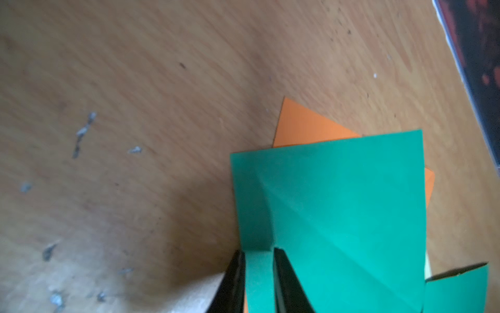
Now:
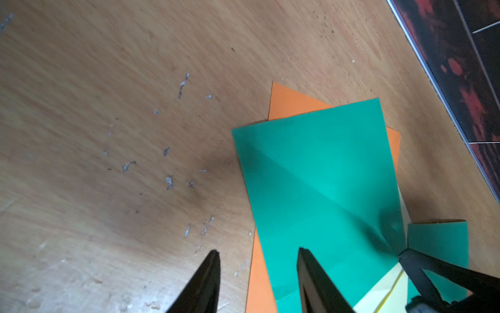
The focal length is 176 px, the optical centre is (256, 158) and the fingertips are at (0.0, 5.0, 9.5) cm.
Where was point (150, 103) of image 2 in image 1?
[13, 174]
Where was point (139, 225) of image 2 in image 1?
out of view
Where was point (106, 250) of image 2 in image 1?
out of view
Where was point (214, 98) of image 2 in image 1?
[145, 151]
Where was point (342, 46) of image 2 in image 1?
[362, 53]
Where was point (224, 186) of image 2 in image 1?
[163, 289]
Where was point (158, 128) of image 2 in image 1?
[30, 214]
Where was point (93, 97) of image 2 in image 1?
out of view
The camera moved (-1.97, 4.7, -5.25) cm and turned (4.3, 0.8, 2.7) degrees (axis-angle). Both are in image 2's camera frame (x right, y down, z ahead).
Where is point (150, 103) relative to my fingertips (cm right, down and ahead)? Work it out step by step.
Match in image 1: (13, 174)
Lens distortion: small
Corrected for the turn = (13, 174) rotated by (-4.3, -0.8, -2.7) degrees = (4, 200)
Parallax in x = 4 - 150 = -146 px
Pixels from centre = 4 - 256 = -252 px
Depth = (focal length × move right - pixels from centre × move ahead) / parallax = (176 × (-1.97) - (-252) × (-5.25)) / (-146) = (-346.72 - 1323) / (-146) = -1669.72 / (-146) = 11.4 cm
Right of the camera ≈ -6.9 cm
Down from the camera ≈ -3.3 cm
Offset = (right, down, depth) - fingertips = (-6.9, -3.3, 11.4) - (0.0, 5.0, 9.5) = (-6.9, -8.3, 1.9) cm
Between the fingers? no
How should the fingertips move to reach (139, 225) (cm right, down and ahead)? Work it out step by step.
Match in image 1: out of view, so can't triangulate
Estimated depth ≈ 10.9 cm
Right of the camera ≈ -7.3 cm
Down from the camera ≈ 3.9 cm
Offset = (right, down, depth) - fingertips = (-7.3, 3.9, 10.9) - (0.0, 5.0, 9.5) = (-7.3, -1.1, 1.4) cm
Between the fingers? no
